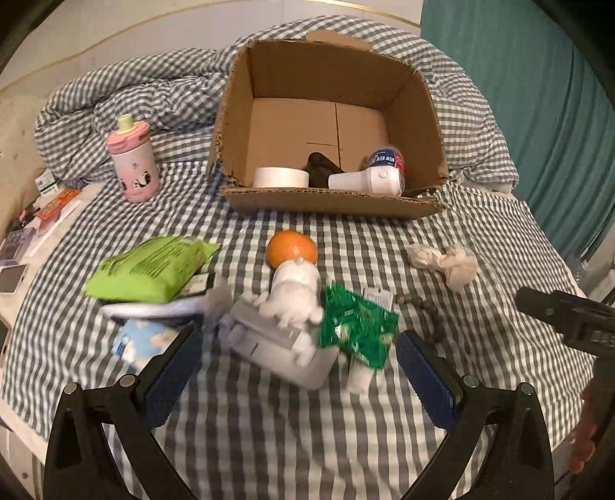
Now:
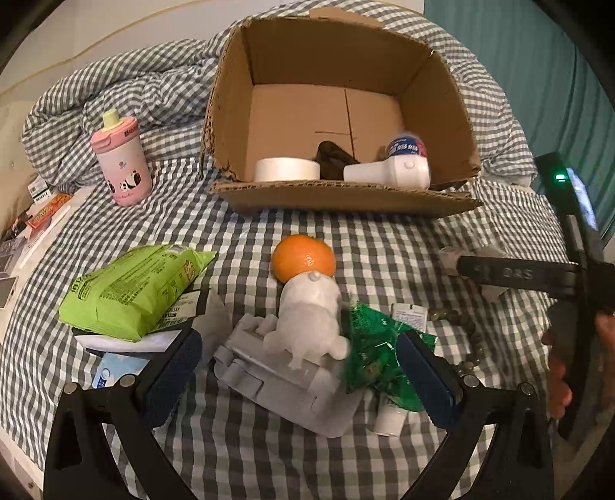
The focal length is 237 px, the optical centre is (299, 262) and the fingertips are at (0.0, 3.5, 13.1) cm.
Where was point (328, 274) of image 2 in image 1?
[311, 261]
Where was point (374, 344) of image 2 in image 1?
[344, 312]
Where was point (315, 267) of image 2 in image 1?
[300, 255]
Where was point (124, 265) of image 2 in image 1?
[146, 250]
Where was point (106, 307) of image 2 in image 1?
[136, 279]
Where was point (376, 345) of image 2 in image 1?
[345, 314]
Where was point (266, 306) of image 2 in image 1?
[261, 286]
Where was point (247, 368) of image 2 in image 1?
[245, 332]
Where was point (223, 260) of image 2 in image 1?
[226, 250]
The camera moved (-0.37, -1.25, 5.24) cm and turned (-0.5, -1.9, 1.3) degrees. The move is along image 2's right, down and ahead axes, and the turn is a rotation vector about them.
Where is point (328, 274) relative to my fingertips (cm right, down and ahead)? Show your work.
In image 1: (311, 261)
Lens distortion: small
Without the rotation = (311, 261) rotated by (0.5, 1.9, -1.3) degrees = (319, 259)
Shift in y = 259 - 274 = -15 px
Pixels from centre = 259 - 262 = -3 px
Depth = (focal length * move down - pixels from centre * move ahead) / shift = (237 * (-1.25) - (-3) * 5.24) / (-15) = (-296.25 - (-15.72)) / (-15) = -280.53 / (-15) = 18.7 cm
Right of the camera = (x - centre x) * depth / focal length = (328 - 299) * 18.7 / 237 = 2.3 cm
Down from the camera = (y - centre y) * depth / focal length = (274 - 262) * 18.7 / 237 = 0.9 cm
From the fingertips = (right, down, depth) - fingertips = (2.3, 0.9, 18.7) - (0.0, 3.5, 13.1) = (2.3, -2.6, 5.6) cm
Between the fingers? no
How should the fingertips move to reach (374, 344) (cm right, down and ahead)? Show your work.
In image 1: (344, 312)
Lens distortion: too large to triangulate
Estimated depth ≈ 14.0 cm
Right of the camera ≈ 4.8 cm
Down from the camera ≈ 5.2 cm
From the fingertips = (right, down, depth) - fingertips = (4.8, 5.2, 14.0) - (0.0, 3.5, 13.1) = (4.8, 1.7, 0.9) cm
Between the fingers? no
